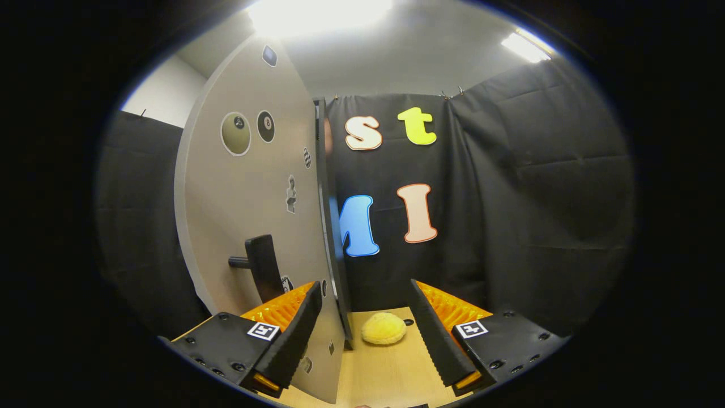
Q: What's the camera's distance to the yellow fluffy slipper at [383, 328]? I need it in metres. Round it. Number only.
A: 0.53
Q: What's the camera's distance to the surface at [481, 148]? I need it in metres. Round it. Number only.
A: 0.80
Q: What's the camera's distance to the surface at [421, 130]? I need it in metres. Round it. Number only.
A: 0.90
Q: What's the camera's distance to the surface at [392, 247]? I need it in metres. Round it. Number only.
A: 0.86
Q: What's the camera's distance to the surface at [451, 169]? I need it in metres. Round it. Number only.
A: 0.88
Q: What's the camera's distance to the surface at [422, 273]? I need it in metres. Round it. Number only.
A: 0.85
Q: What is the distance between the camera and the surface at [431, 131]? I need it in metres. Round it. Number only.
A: 0.90
